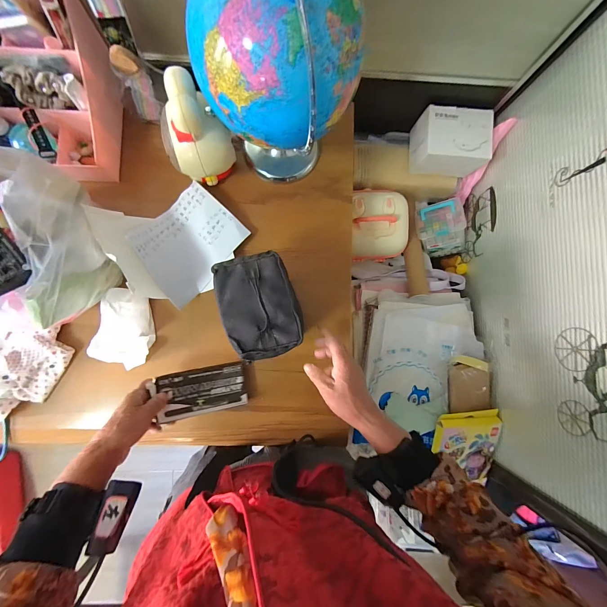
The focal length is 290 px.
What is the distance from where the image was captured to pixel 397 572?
20.1 centimetres

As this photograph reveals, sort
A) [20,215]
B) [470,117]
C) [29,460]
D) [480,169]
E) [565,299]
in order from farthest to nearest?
[29,460] → [480,169] → [470,117] → [565,299] → [20,215]

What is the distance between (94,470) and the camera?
1.116ft

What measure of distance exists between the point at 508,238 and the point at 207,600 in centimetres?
78.5

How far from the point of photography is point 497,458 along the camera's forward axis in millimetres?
663

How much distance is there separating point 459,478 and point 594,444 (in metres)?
0.290

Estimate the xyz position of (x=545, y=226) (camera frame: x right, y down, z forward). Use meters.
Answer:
(0.467, -0.148, 0.560)

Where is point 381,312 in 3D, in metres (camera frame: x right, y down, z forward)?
(0.188, 0.022, 0.695)

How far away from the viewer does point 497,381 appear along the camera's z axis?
67.7 cm

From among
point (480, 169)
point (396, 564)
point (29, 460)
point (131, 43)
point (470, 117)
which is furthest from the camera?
point (29, 460)

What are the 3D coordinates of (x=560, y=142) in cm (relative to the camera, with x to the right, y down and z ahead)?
(46.4, -29.1, 52.2)

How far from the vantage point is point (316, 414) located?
0.528m

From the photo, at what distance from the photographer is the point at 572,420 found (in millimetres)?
504

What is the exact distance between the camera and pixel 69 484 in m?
0.324

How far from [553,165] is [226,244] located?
62.7cm

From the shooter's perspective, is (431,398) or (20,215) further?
(431,398)

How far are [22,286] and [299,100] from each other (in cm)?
43.1

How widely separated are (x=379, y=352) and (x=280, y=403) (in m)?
0.274

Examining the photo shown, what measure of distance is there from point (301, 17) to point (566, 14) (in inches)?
19.67

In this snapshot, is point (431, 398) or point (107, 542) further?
point (431, 398)

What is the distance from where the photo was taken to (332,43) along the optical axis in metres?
0.306

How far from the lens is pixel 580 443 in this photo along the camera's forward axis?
19.36 inches

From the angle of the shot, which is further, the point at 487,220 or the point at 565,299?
the point at 487,220
